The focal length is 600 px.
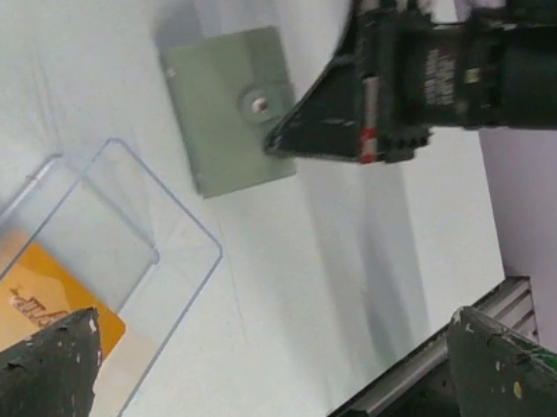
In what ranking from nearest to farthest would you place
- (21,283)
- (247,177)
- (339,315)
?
(21,283) → (247,177) → (339,315)

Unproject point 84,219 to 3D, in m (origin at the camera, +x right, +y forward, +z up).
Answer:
(-0.116, 0.358, -0.007)

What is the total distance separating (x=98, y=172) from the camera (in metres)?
0.369

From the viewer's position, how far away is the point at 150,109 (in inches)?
15.76

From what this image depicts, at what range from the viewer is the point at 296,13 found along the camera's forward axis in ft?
1.690

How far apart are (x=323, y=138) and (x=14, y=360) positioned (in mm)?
305

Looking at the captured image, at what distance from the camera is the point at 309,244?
19.65 inches

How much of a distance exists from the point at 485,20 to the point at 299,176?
0.208 metres

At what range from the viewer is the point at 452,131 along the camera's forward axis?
692 millimetres

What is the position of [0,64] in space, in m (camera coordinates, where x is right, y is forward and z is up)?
(-0.152, 0.333, 0.078)

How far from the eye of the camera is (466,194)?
705 mm

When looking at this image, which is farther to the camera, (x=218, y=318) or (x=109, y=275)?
(x=218, y=318)

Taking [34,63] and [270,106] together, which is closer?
[34,63]

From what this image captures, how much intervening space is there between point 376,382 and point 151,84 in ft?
1.094

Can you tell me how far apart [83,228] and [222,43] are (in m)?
0.159

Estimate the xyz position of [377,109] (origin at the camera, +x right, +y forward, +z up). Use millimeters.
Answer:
(56, 346, 56)

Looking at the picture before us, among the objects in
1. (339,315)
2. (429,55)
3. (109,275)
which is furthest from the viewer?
(339,315)

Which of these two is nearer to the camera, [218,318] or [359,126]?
[359,126]

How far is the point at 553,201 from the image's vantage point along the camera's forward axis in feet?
2.473

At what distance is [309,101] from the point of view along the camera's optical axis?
1.285 ft

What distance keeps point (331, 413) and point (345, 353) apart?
0.053 m

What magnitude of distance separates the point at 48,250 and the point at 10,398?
25.8 cm

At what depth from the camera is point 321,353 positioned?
0.499 m
